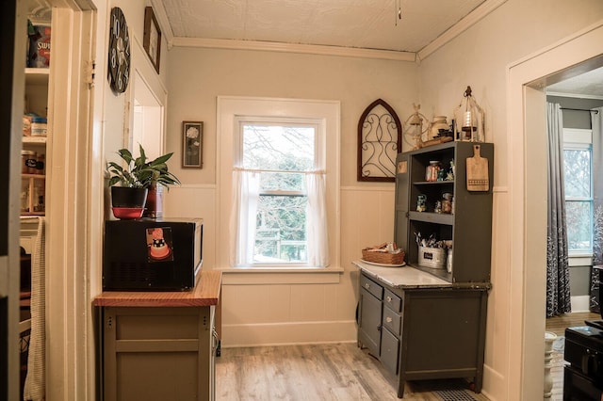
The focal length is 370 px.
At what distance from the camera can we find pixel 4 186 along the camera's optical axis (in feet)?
1.97

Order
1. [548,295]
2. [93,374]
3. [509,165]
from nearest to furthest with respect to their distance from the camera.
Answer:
1. [93,374]
2. [509,165]
3. [548,295]

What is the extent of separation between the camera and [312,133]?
346 cm

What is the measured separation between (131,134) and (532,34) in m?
2.44

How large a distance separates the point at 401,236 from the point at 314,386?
1.42 meters

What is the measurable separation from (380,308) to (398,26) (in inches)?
88.7

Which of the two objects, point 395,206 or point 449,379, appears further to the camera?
point 395,206

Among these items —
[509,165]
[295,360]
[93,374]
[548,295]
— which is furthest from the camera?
[548,295]

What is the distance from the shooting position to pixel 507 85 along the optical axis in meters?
2.40

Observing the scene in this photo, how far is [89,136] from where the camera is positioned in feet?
4.91

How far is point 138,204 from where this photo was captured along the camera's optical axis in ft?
5.49

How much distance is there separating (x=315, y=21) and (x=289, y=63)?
0.53m

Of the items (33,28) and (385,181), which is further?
(385,181)

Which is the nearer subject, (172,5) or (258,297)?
(172,5)

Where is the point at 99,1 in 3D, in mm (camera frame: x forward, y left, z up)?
(1548, 846, 834)

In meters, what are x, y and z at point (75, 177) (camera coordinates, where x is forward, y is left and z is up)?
(1.46, 0.89, 0.09)

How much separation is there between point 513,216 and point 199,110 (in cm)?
259

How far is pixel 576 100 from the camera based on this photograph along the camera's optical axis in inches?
179

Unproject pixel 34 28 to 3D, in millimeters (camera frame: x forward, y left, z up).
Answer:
(1662, 1201, 773)

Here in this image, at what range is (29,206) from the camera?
65.7 inches

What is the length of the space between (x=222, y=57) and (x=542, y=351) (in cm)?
328

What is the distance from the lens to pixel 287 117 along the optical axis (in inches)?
132

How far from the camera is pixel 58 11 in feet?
4.81
